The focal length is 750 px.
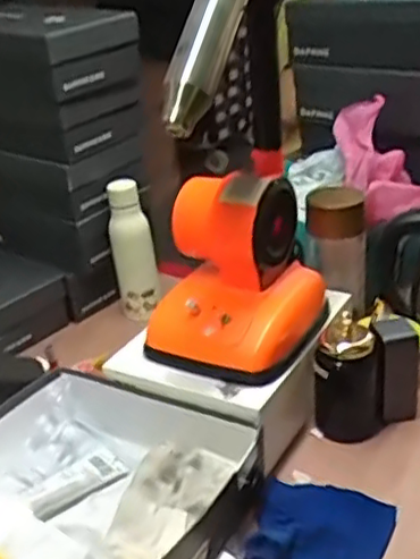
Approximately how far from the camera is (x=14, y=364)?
995 mm

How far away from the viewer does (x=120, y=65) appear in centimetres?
110.7

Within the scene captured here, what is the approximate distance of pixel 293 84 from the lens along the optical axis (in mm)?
1380

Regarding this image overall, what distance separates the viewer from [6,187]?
1.247 meters

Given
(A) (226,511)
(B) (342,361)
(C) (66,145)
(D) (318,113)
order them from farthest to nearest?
(D) (318,113), (C) (66,145), (B) (342,361), (A) (226,511)

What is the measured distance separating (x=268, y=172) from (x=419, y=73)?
1.517ft

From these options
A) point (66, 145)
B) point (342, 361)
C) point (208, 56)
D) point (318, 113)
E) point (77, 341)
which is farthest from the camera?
point (318, 113)

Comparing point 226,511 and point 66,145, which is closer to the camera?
point 226,511

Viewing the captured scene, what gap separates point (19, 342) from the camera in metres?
1.171

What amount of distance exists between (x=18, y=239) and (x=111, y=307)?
206mm

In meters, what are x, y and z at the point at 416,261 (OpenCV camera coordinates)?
(0.306, -0.027, 1.116)

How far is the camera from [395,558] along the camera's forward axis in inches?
30.41

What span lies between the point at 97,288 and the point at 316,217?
0.393m

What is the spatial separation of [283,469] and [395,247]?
389 mm

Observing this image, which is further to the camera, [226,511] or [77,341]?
[77,341]

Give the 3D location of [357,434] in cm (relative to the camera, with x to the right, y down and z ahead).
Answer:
(19.5, 20.6, 98.9)

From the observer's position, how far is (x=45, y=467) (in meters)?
0.895

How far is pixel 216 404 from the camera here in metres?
0.860

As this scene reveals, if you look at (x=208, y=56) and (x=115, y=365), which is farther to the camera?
(x=115, y=365)

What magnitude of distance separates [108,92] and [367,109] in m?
0.411

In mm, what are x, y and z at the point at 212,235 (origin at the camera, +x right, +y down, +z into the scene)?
(3, -53, 893)

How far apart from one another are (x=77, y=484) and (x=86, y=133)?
515 mm

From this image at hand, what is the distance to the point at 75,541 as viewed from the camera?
2.052 ft
